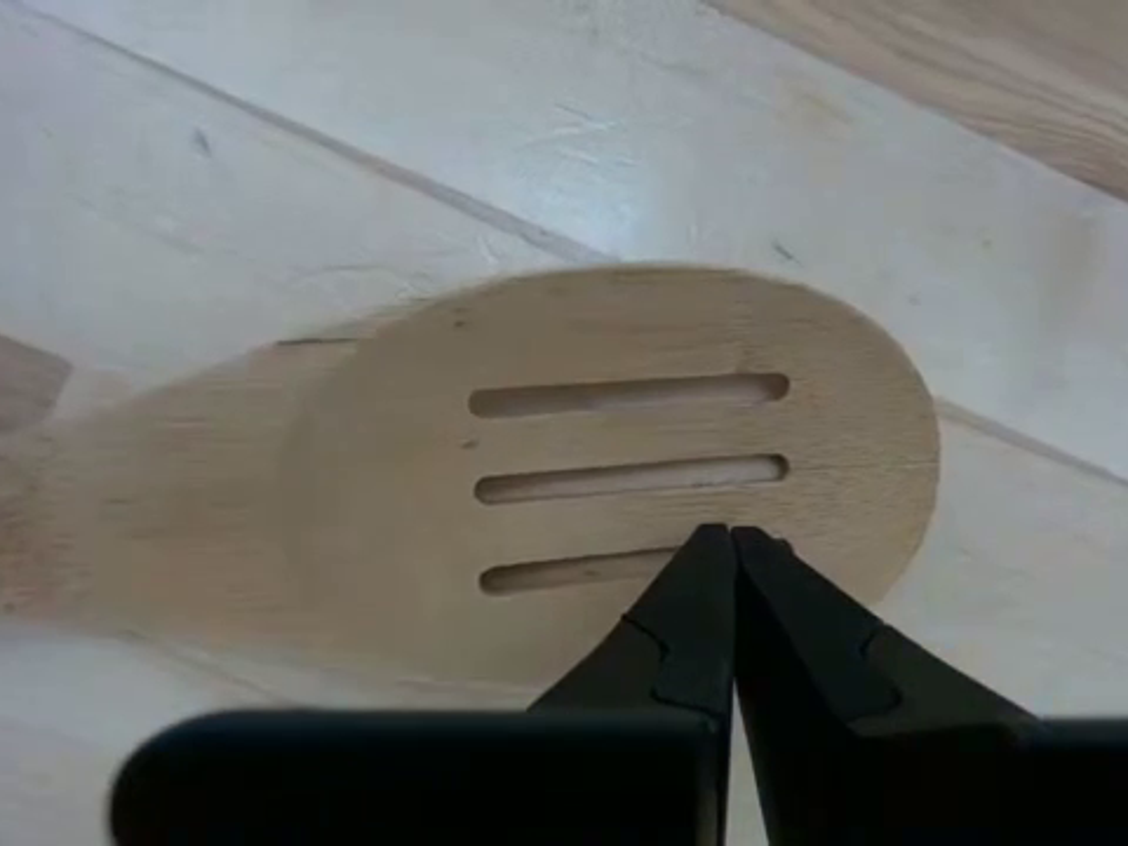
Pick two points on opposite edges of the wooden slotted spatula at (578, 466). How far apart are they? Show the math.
Real size: about 13.1 cm
Edge pixels: (1, 613), (919, 381)
Size in pixels = sqrt((919 - 1)^2 + (613 - 381)^2) = 947 px
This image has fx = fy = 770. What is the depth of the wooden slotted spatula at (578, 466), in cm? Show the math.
Depth = focal length * real size / size in pixels = 770 * 13.1 / 947 = 10.7 cm
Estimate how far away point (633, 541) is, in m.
0.11
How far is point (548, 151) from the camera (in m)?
0.11
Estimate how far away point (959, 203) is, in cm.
12.2
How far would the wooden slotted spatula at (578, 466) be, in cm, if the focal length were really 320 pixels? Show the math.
Depth = focal length * real size / size in pixels = 320 * 13.1 / 947 = 4.4 cm
